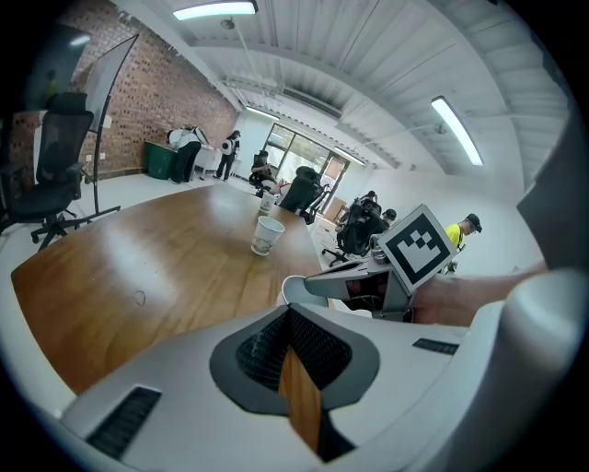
In this picture, how far from the camera is the spot at (400,194)? Roughly is fine. Use a full sentence. Answer: Relative to the camera, the spot at (400,194) sits at a depth of 3.2 metres.
Tell me how far into the scene the spot at (242,210) sits, measured from the camera. Roughly is fine. Use a full sentence. Answer: The camera is separated from the spot at (242,210) by 0.6 metres.
At what distance from the camera does the spot at (395,133) appear? Roughly is fine. Use a full sentence. Answer: Relative to the camera, the spot at (395,133) sits at a depth of 2.2 metres.
Please tell me the depth of the spot at (281,155) as seen from the camera. Roughly is fine. Use a full sentence. Answer: Seen from the camera, the spot at (281,155) lies at a depth of 4.8 metres.
Say the depth of the spot at (261,160). Roughly is fine. Use a full sentence. Answer: The distance from the camera to the spot at (261,160) is 2.9 metres.
